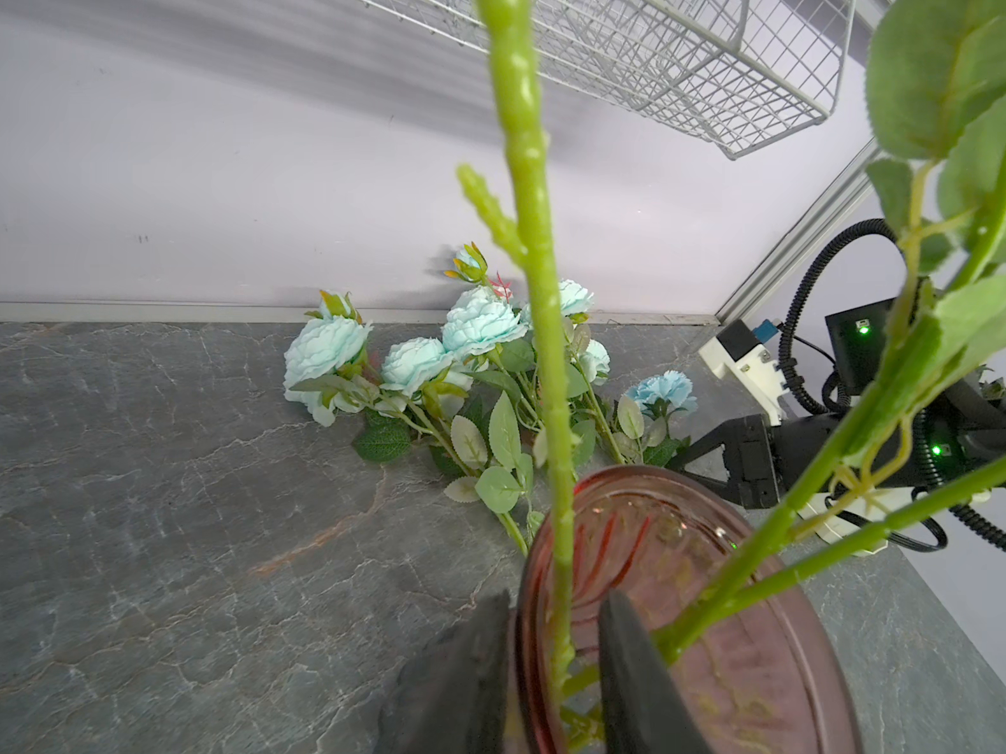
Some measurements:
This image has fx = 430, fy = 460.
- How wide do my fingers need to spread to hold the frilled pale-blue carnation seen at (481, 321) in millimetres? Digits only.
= 62
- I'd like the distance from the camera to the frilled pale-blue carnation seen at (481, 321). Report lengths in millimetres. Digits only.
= 356
